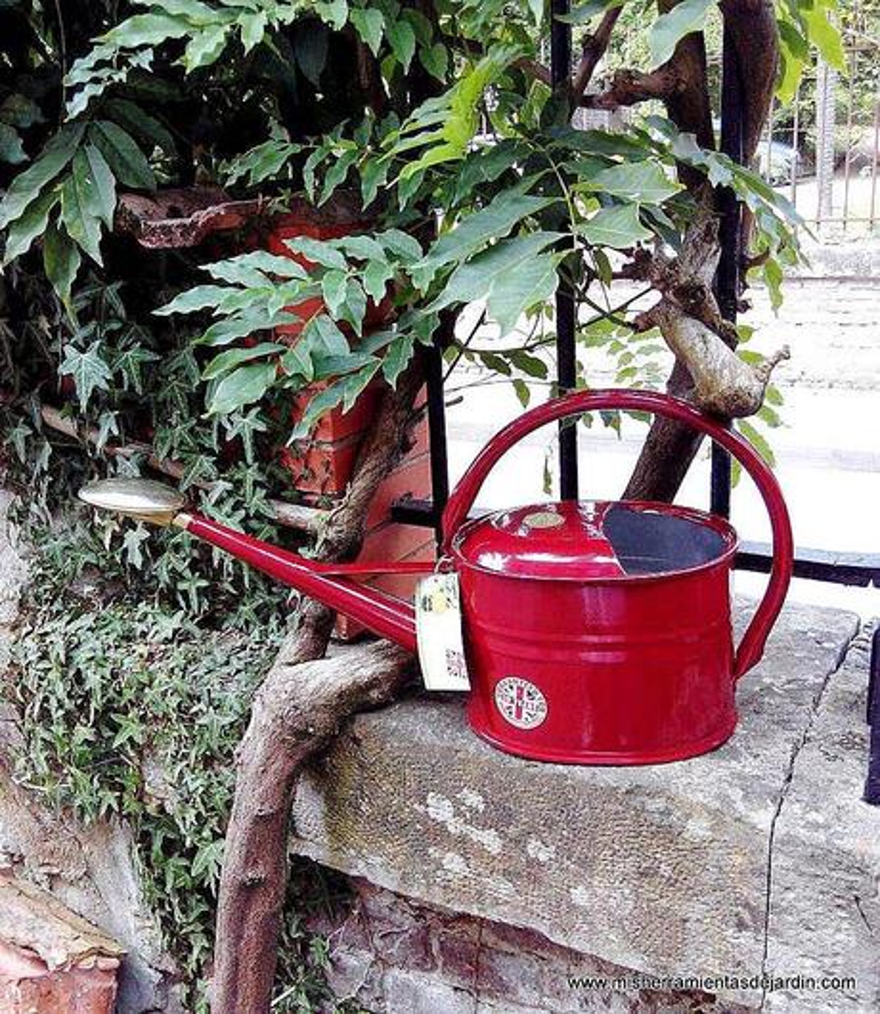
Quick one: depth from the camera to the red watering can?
approximately 1.39 meters
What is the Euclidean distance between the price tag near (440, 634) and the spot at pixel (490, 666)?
approximately 0.05 meters
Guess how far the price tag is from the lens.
approximately 1.46 meters
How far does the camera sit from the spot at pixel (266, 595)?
approximately 1.69 meters
